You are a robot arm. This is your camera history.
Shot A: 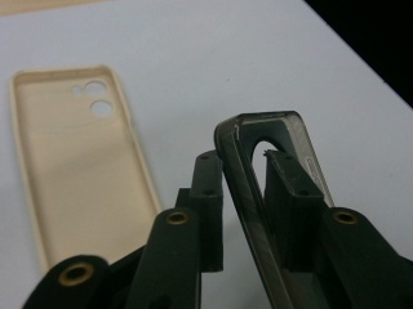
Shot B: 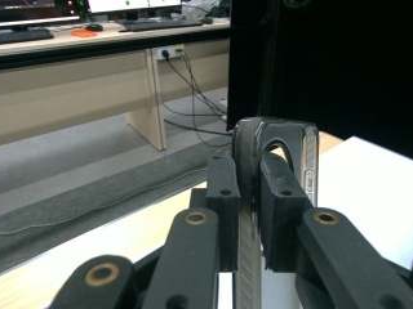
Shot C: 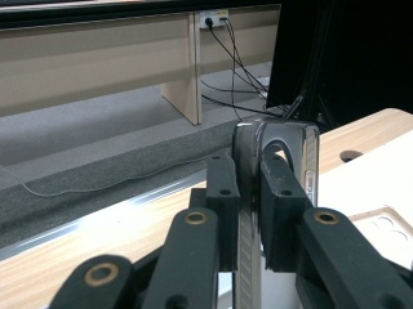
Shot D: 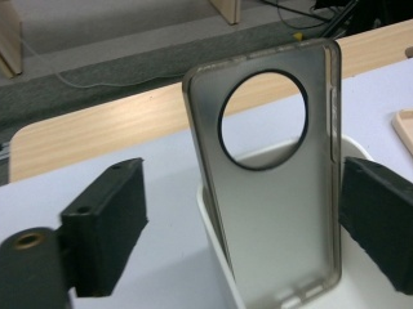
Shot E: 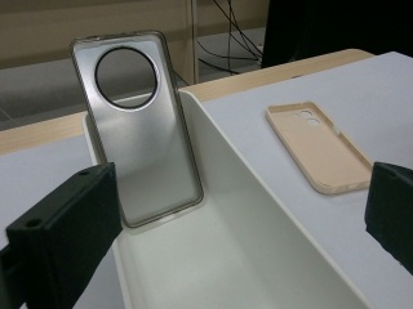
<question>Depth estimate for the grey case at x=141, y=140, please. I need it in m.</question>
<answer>0.253 metres.</answer>
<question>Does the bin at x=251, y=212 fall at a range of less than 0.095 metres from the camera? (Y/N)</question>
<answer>N.</answer>
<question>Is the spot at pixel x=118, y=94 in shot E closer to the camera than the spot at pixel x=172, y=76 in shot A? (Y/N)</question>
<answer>N.</answer>
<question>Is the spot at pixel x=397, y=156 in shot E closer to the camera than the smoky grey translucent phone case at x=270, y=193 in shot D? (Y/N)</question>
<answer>N.</answer>
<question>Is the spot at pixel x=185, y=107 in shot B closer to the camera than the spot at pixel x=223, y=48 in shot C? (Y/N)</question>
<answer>N.</answer>
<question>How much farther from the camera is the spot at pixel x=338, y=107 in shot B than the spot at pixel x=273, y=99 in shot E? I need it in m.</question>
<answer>0.777 metres.</answer>
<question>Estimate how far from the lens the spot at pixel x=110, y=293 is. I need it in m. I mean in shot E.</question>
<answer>0.221 metres.</answer>
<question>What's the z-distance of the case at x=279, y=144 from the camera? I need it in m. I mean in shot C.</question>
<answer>0.114 metres.</answer>
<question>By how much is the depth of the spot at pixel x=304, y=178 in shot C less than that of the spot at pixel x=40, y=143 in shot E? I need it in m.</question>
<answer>0.283 metres.</answer>
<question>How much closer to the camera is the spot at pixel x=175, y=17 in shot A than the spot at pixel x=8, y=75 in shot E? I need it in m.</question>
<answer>1.756 metres.</answer>
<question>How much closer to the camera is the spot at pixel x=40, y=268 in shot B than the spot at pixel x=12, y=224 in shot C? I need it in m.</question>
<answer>0.826 metres.</answer>
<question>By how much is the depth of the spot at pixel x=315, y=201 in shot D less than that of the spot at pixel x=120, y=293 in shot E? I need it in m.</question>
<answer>0.056 metres.</answer>
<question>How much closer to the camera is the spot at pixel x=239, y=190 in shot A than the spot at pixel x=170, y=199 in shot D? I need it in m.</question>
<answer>0.142 metres.</answer>
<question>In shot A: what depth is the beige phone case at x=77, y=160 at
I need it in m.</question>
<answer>0.220 metres.</answer>
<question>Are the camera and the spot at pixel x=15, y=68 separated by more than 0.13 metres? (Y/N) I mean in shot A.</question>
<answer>Y.</answer>
